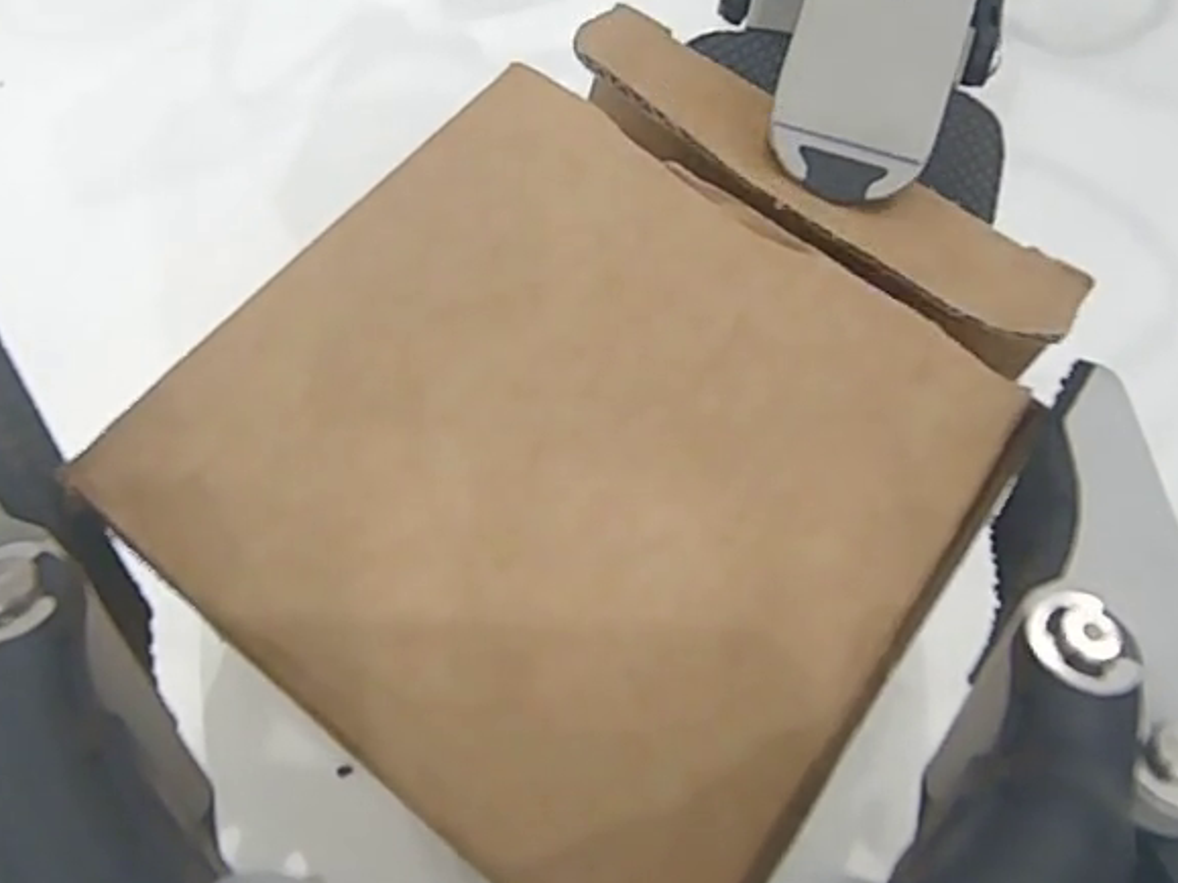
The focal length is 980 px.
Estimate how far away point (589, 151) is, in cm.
12.6
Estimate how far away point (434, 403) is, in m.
0.11
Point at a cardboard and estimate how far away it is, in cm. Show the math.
Pixel: (589, 475)
Opposite edges: (368, 193), (886, 670)
Size in the image = √((886 - 368)² + (670 - 193)²) = 704 px
Real size ≈ 8.1 cm
Distance = focal length · real size / size in the image = 980 · 8.1 / 704 = 11.3 cm
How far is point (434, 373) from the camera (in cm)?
11.0
